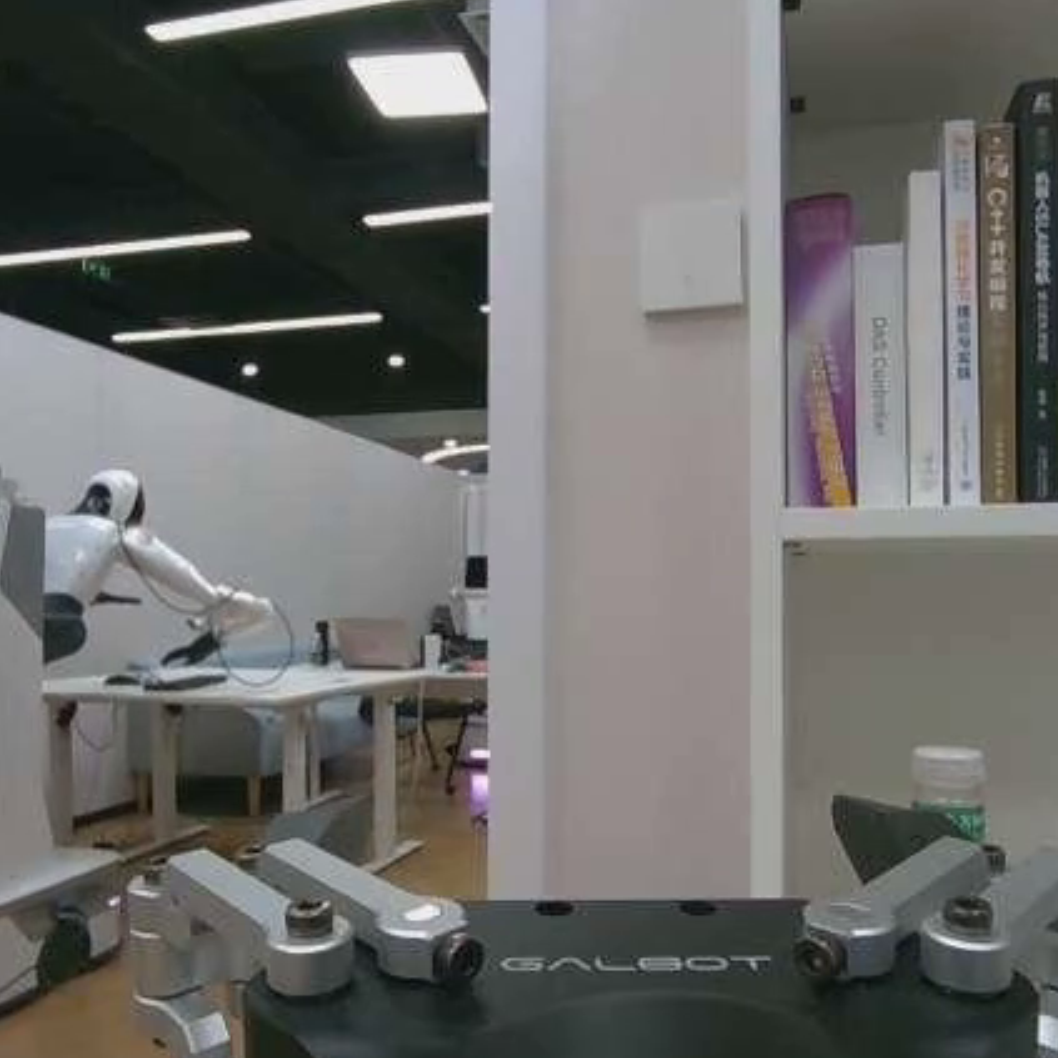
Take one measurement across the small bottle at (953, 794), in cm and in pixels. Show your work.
Actual size ≈ 3.8 cm
Endpoints: (914, 794), (981, 794)
Apparent size = 981 - 914 = 67 px
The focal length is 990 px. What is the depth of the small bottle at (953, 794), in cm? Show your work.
Depth = focal length · actual size / apparent size = 990 · 3.8 / 67 = 56.1 cm
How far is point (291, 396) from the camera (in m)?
6.755
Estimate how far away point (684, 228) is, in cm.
82.7
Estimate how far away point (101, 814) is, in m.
4.131
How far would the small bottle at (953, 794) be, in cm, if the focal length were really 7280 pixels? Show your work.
Depth = focal length · actual size / apparent size = 7280 · 3.8 / 67 = 412.9 cm
